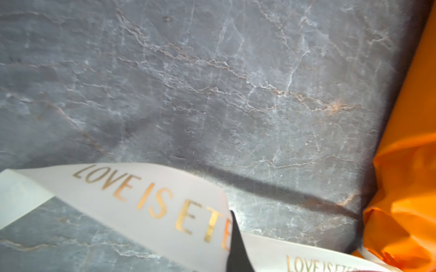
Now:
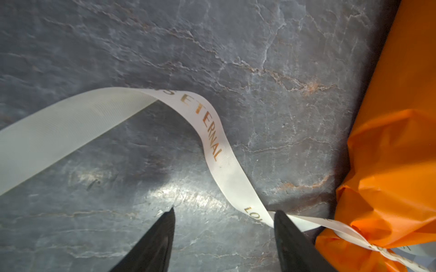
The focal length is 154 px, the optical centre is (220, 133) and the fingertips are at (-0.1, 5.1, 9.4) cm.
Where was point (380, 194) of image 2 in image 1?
[417, 219]
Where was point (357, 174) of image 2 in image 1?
[388, 196]
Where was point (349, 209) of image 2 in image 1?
[380, 234]
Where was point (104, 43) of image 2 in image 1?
[159, 74]
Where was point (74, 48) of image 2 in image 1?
[137, 79]
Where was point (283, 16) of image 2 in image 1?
[307, 44]
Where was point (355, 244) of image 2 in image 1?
out of view
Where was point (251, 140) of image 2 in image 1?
[275, 156]
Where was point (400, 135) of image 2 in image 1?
[434, 157]
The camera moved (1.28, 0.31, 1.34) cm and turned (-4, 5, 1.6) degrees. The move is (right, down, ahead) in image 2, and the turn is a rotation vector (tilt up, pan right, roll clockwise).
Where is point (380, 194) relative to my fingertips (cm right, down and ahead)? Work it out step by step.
Match in image 1: (417, 219)
Lens distortion: small
Without the rotation = (417, 219) rotated by (4, -5, -1.6) degrees = (382, 193)
Parallax in x = 382 - 380 = 2 px, too small to triangulate
Estimated depth ≈ 15.1 cm
Right of the camera ≈ 15.7 cm
Down from the camera ≈ 5.6 cm
From the fingertips = (right, down, depth) - fingertips = (15.7, 5.6, 15.1) - (-0.1, 5.1, 9.4) = (15.8, 0.5, 5.7) cm
If I closed now, would that point be between the fingertips? no
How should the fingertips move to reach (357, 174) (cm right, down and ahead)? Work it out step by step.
Match in image 1: (388, 196)
Lens distortion: small
Without the rotation = (388, 196) rotated by (4, -5, -1.6) degrees = (359, 175)
Parallax in x = 359 - 357 = 2 px, too small to triangulate
Estimated depth ≈ 16.6 cm
Right of the camera ≈ 14.8 cm
Down from the camera ≈ 4.1 cm
From the fingertips = (right, down, depth) - fingertips = (14.8, 4.1, 16.6) - (-0.1, 5.1, 9.4) = (14.9, -1.0, 7.2) cm
If I closed now, would that point be between the fingertips? no
